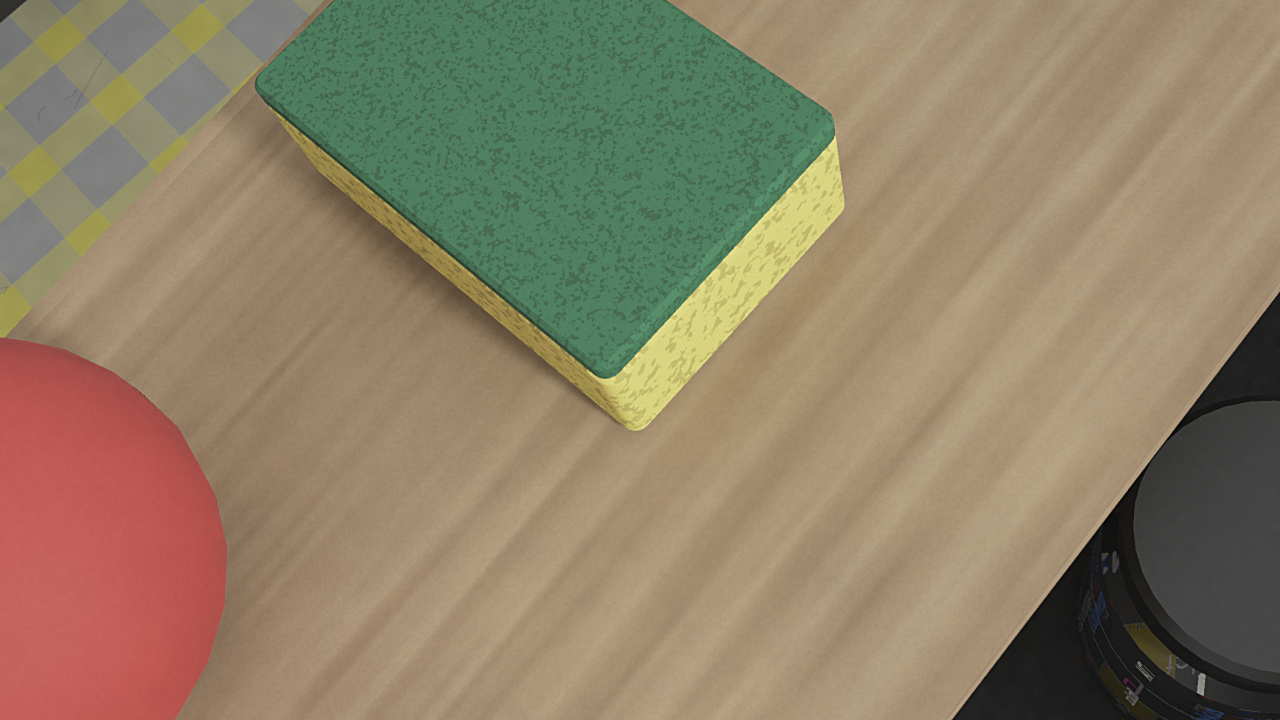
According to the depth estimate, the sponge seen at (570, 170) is 27.8 cm from the camera.
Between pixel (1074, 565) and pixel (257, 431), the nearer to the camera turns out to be pixel (257, 431).
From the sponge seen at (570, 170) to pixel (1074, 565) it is 21.3 cm.
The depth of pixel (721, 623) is 27.8 cm.
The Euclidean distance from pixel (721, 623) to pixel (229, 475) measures 10.3 cm.
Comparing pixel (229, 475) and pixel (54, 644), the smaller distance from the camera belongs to pixel (54, 644).
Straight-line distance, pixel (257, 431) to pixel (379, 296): 3.6 cm.
